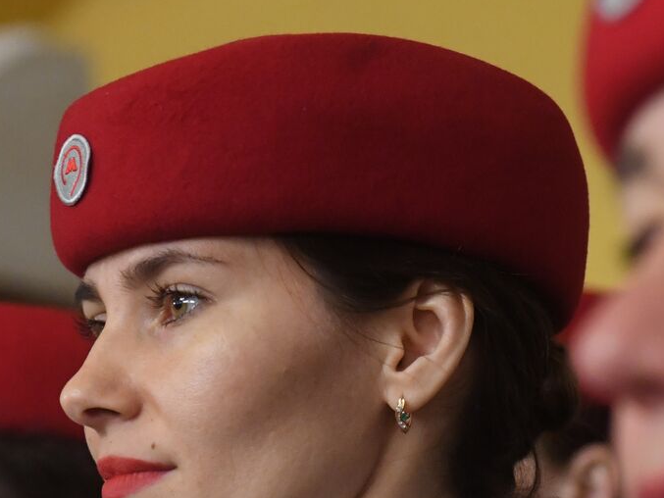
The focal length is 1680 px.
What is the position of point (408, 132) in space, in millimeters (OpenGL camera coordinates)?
(61, 92, -1329)

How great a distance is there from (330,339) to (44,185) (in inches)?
113

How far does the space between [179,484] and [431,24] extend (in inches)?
114

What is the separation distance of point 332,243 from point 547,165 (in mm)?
189

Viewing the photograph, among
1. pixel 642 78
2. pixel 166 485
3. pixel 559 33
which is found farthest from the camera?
pixel 559 33

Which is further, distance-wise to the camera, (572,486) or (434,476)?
(572,486)

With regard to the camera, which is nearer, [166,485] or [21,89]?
[166,485]

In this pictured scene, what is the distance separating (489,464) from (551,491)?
0.43m

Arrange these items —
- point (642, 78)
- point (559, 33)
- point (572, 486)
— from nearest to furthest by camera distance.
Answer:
1. point (642, 78)
2. point (572, 486)
3. point (559, 33)

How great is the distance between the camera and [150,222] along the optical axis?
1.36 m

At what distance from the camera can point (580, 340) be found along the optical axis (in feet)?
2.37

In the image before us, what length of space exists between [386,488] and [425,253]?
192mm

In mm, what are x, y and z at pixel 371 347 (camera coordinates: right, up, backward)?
(32, -80, -1351)

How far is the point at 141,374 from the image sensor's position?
53.2 inches

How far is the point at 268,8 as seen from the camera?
4.64 meters

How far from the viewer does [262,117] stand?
134 centimetres

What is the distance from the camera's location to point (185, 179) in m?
1.35

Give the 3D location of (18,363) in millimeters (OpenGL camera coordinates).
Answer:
(-376, -137, -2005)

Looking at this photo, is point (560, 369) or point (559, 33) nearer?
point (560, 369)

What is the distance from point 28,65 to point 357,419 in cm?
297

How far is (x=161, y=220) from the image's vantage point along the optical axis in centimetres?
136

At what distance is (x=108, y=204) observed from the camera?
140cm

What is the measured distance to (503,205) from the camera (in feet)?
4.42
